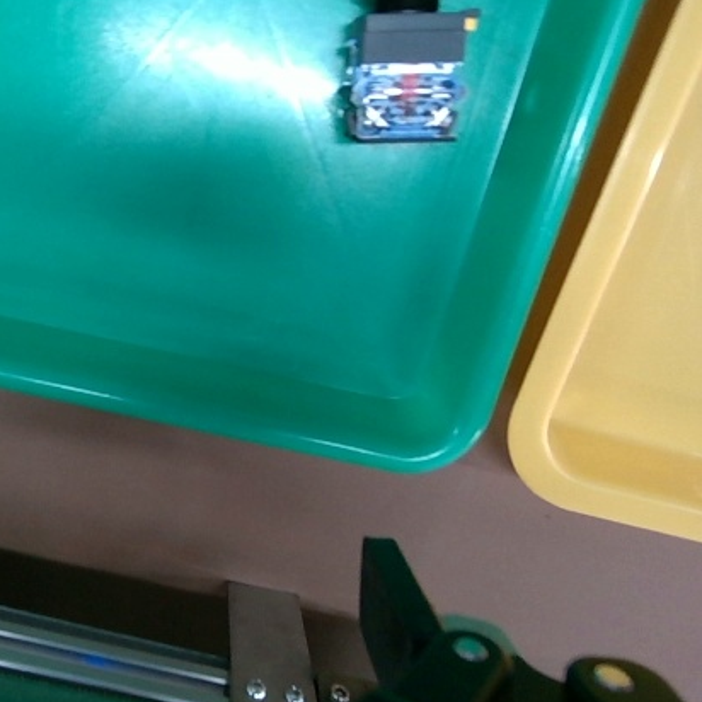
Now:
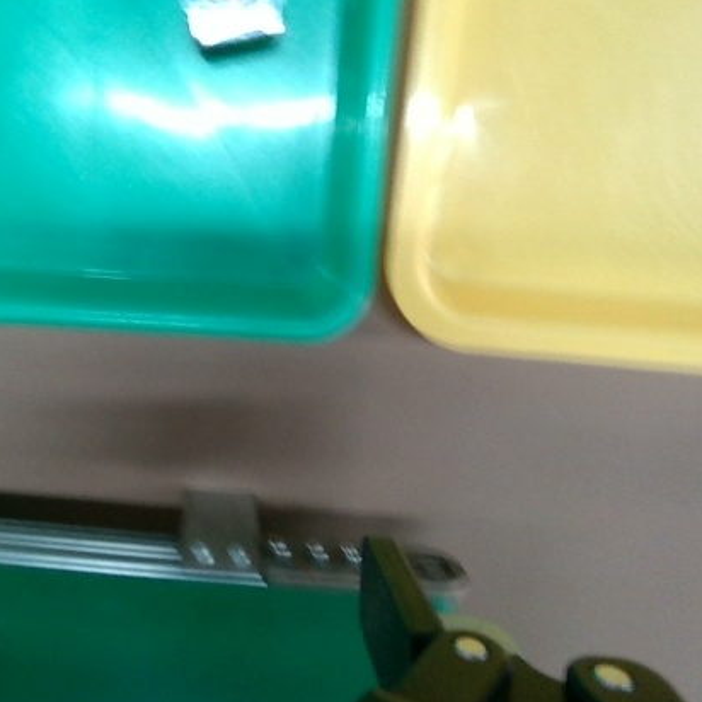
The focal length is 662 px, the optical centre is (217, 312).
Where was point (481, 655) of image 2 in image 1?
on the gripper
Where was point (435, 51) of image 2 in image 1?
[624, 193]
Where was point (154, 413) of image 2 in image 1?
[208, 503]
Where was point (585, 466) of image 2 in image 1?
[648, 624]
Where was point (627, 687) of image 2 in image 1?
on the gripper
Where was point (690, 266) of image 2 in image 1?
out of view
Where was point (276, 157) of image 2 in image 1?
[403, 261]
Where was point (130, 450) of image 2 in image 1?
[174, 537]
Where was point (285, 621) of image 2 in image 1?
out of view
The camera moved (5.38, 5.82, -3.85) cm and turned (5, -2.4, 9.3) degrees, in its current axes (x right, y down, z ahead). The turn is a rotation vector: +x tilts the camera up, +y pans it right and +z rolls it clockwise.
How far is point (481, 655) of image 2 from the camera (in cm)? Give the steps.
Match in image 1: it moves with the camera, so can't triangulate
Depth by eye ≈ 10.2 cm
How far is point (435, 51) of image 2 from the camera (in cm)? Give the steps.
Match in image 1: (624, 193)
Lens distortion: small
Without the rotation = (624, 193) rotated by (-5, 2.4, -9.3) degrees = (636, 183)
Disparity in x = 636 - 435 = 201 px
Pixels from centre = 636 - 217 = 419 px
Depth = (focal length · move right - pixels from centre · move ahead) / disparity = (662 · 5.38 - 419 · (-3.85)) / 201 = (3561.56 - (-1613.15)) / 201 = 5174.71 / 201 = 25.7 cm
